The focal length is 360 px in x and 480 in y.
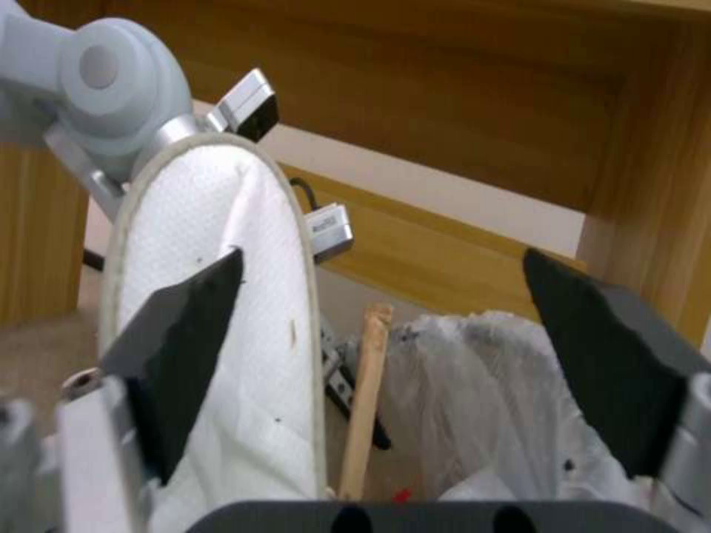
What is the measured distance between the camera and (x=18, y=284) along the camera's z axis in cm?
96.1

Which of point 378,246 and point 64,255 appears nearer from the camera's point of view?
point 378,246

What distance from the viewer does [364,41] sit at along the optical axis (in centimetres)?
77.5

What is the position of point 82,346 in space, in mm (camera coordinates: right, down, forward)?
(-756, 168, 983)

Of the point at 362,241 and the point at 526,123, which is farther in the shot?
the point at 526,123

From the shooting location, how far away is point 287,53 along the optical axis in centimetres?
82.9

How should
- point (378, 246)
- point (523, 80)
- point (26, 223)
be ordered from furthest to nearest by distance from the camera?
point (26, 223), point (523, 80), point (378, 246)

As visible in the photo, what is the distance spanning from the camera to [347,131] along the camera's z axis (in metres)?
0.81

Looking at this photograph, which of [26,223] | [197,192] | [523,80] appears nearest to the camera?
[197,192]

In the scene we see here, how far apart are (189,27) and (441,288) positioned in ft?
2.78

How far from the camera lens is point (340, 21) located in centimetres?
78.2

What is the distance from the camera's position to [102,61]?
0.24m

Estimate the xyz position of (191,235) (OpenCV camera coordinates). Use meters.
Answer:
(-0.088, -0.012, 0.192)

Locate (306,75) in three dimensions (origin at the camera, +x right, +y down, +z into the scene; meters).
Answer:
(-0.114, -0.327, 0.822)

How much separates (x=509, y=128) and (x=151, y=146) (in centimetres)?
65.7

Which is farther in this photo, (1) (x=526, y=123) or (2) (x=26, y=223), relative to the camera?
(2) (x=26, y=223)

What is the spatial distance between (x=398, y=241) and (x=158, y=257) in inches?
10.95

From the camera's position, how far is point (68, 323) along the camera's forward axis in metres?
1.05

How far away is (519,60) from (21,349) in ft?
4.16

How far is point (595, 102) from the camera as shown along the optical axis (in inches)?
26.29

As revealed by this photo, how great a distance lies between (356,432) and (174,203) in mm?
170

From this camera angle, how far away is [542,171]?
27.94 inches

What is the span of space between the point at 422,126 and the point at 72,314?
1111 mm
